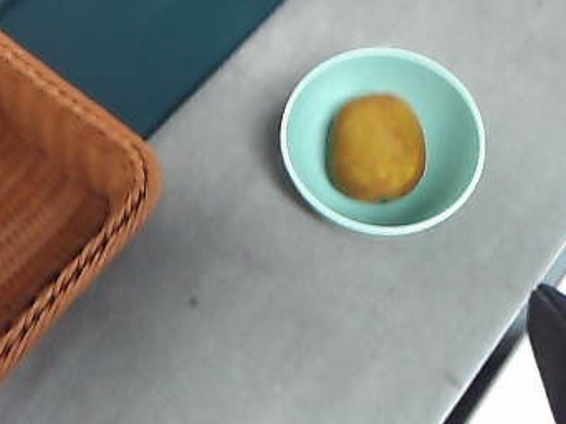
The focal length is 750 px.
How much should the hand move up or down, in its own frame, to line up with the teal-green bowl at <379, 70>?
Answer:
down by 2.5in
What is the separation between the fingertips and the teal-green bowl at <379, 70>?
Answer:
15.0in
